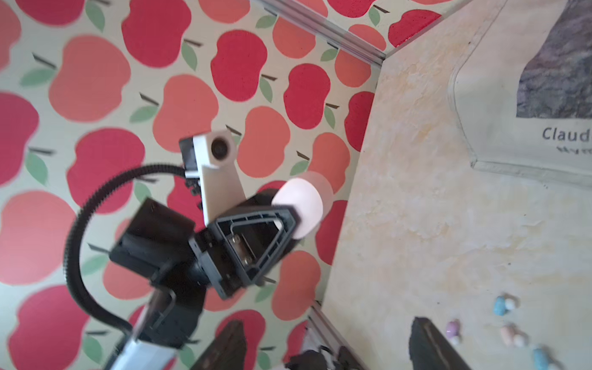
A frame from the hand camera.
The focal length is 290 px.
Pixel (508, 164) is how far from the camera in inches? 14.3 inches
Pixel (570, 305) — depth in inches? 10.7 inches
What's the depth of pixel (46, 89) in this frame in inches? 26.0 inches
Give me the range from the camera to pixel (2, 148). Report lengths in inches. 25.5 inches
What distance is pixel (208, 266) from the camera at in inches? 9.8 inches
